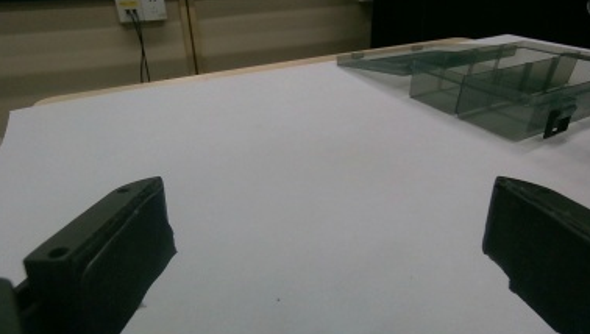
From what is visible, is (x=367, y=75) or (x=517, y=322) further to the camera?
(x=367, y=75)

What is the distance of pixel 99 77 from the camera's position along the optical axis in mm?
1331

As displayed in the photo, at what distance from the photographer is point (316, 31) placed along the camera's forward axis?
1.679 m

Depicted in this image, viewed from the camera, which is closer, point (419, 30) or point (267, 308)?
point (267, 308)

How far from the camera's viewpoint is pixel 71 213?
0.687 feet

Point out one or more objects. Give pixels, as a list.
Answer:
- box [498,81]

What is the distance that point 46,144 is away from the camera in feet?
0.926

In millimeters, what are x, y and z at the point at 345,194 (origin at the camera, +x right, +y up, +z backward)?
(34, -18, -227)

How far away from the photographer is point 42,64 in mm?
1223

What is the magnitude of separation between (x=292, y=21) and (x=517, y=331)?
64.69 inches

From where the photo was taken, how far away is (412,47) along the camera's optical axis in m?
0.555

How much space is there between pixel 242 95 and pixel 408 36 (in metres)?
1.316

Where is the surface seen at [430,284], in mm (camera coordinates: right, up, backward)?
(66, -58, -166)

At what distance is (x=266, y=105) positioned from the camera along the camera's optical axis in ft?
1.152

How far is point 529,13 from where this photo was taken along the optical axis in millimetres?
1012

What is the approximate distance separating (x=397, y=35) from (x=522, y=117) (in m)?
1.387

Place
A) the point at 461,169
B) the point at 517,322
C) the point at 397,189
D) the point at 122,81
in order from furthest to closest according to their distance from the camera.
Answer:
1. the point at 122,81
2. the point at 461,169
3. the point at 397,189
4. the point at 517,322

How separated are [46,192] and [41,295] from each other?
0.211 meters
